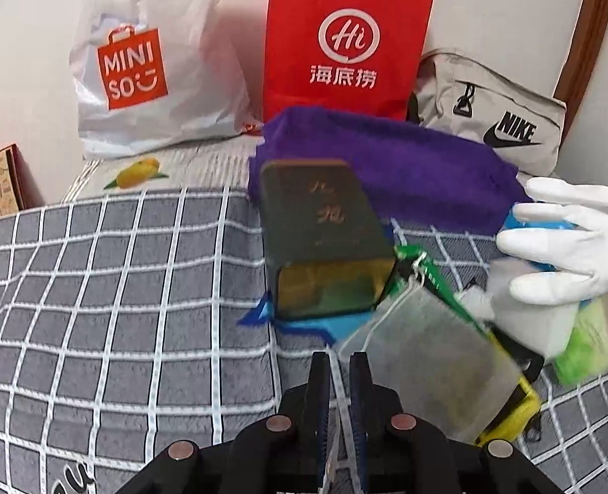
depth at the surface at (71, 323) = 7.7 in
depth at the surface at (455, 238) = 11.9 in
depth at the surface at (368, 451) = 2.6 in
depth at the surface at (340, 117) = 17.3 in
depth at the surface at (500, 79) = 16.3 in
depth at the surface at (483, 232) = 12.2 in
